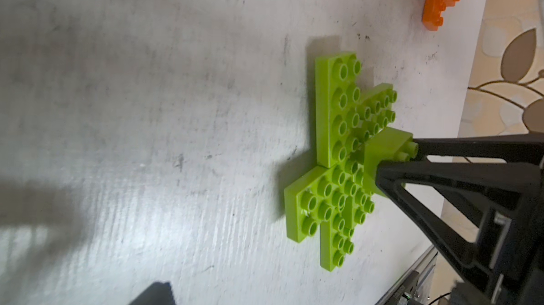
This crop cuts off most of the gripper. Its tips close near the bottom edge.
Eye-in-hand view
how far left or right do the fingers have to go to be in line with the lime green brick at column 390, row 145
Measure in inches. 2.0 in right
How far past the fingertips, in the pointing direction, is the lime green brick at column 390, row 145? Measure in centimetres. about 10.8 cm
